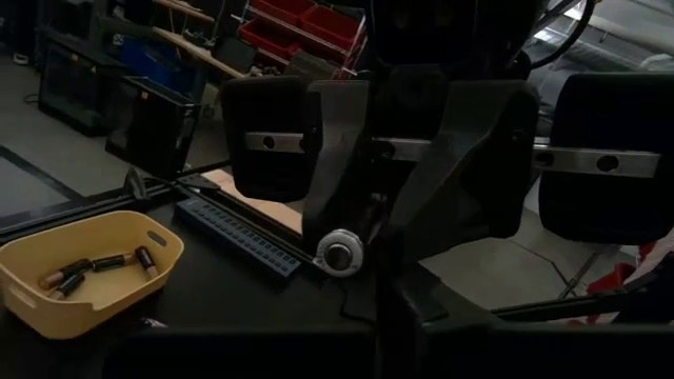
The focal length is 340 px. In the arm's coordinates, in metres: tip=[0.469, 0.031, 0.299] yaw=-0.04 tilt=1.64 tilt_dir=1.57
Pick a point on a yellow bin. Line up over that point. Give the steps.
Yellow bin: at (74, 267)
Spot straight below the gripper: (371, 251)
Offset right in the image ≈ -0.218 m
Offset up in the image ≈ 0.238 m (measured parallel to the ground, though from here the point appears below the landing spot)
Image right, in the arm's axes = (cos(yaw), sin(yaw)) = (cos(-0.04), sin(-0.04)) = (0.999, -0.040)
Image up, in the arm's axes = (-sin(yaw), cos(yaw)) = (0.040, 0.999)
Move = offset right × image right + offset up × image up = -0.218 × (0.999, -0.040) + 0.238 × (0.040, 0.999) = (-0.208, 0.246) m
New position = tip + move = (0.469, 0.031) + (-0.208, 0.246) = (0.261, 0.277) m
Length of the move = √((-0.208)² + 0.246²) = 0.322 m
Lined up before the move (within 0.02 m)? 0.322 ≥ 0.02, so no
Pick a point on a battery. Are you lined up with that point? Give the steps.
Battery: at (145, 260)
Spot straight below the gripper: (371, 251)
Offset right in the image ≈ -0.163 m
Offset up in the image ≈ 0.284 m (measured parallel to the ground, though from here the point appears below the landing spot)
Image right, in the arm's axes = (cos(yaw), sin(yaw)) = (cos(-0.04), sin(-0.04)) = (0.999, -0.040)
Image up, in the arm's axes = (-sin(yaw), cos(yaw)) = (0.040, 0.999)
Move = offset right × image right + offset up × image up = -0.163 × (0.999, -0.040) + 0.284 × (0.040, 0.999) = (-0.151, 0.290) m
New position = tip + move = (0.469, 0.031) + (-0.151, 0.290) = (0.318, 0.321) m
Length of the move = √((-0.151)² + 0.290²) = 0.327 m
Lined up (within 0.02 m)? 0.327 ≥ 0.02, so no
